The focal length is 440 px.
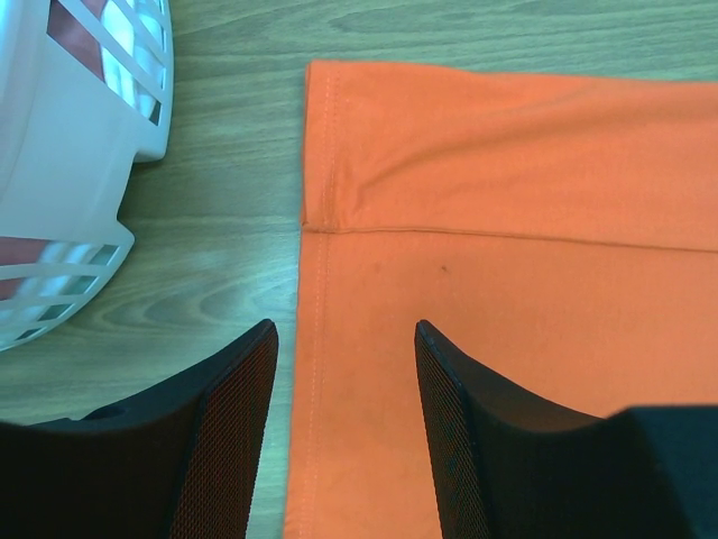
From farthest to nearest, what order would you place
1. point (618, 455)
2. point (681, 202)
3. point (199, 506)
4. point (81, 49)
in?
point (681, 202), point (81, 49), point (199, 506), point (618, 455)

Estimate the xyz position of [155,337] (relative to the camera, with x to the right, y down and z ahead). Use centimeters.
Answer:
(-13.0, 3.9, 27.4)

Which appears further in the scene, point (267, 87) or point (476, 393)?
point (267, 87)

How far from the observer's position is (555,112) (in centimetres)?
26.1

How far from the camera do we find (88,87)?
178 mm

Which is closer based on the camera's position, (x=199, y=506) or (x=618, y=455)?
(x=618, y=455)

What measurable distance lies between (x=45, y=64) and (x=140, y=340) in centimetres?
17.0

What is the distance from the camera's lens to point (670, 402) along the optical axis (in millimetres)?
261

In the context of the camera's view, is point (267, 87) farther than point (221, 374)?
Yes

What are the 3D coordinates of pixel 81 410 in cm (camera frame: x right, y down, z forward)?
(-17.8, 8.6, 27.5)

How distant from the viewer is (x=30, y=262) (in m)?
0.188

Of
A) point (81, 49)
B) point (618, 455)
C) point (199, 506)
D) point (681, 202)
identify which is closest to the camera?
point (618, 455)

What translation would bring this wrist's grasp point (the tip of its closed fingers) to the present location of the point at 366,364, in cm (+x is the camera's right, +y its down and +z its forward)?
(0.9, 3.6, 11.9)

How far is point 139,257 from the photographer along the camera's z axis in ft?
0.903

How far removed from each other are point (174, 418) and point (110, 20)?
0.206m

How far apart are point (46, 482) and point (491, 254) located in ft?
0.818

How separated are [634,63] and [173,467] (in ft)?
1.053

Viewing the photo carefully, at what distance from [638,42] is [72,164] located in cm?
31.8

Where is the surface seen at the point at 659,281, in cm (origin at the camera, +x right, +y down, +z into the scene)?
(17.9, 0.4, 26.3)

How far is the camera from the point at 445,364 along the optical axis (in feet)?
0.333

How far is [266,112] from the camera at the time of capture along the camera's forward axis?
27.4cm

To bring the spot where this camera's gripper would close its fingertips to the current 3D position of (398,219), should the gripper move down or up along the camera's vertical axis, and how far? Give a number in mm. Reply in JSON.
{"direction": "up", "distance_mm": 52}

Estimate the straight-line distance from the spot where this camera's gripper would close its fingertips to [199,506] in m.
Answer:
0.078

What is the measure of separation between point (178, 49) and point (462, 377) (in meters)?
0.282

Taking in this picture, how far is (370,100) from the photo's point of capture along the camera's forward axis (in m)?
0.263

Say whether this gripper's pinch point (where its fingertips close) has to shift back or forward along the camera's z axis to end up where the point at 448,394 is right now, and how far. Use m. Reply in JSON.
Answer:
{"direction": "back", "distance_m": 0.060}

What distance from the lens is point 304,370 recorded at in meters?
0.269
